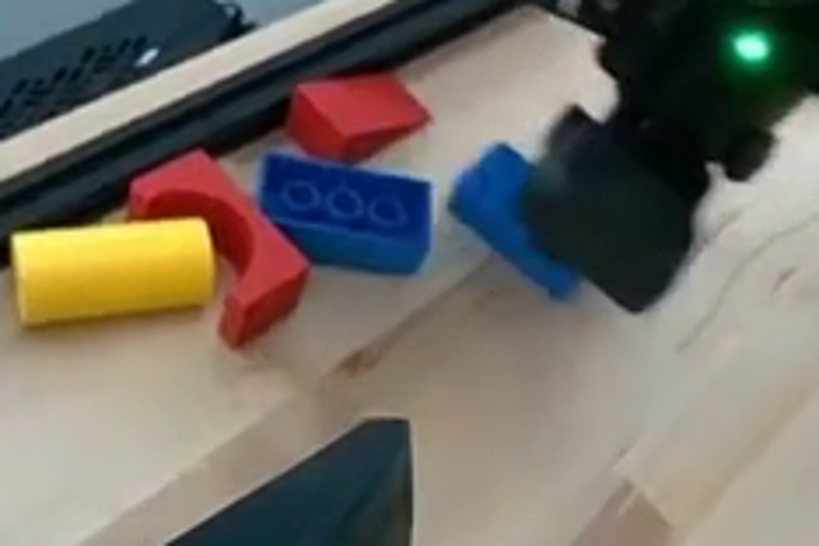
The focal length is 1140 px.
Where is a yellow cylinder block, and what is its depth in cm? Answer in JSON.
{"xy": [124, 267], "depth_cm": 36.9}
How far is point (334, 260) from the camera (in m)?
0.426
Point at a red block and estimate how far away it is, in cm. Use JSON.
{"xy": [180, 190], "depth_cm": 38.8}
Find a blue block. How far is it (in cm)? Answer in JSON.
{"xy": [351, 211], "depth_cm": 42.4}
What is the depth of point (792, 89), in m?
0.347
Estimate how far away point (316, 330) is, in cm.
41.1
